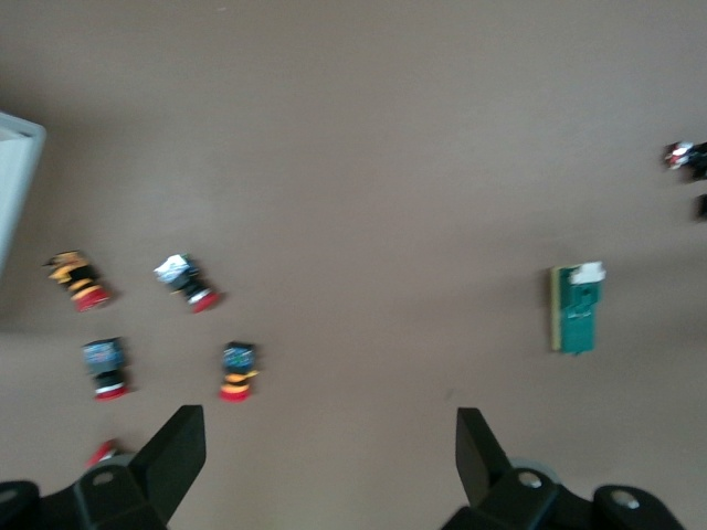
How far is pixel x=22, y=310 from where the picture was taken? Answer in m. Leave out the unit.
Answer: 0.573
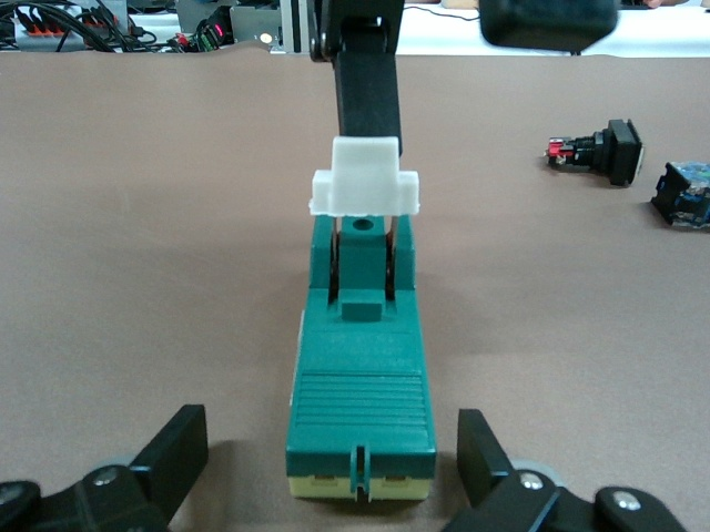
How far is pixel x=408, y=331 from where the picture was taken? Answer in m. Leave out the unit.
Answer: 0.154
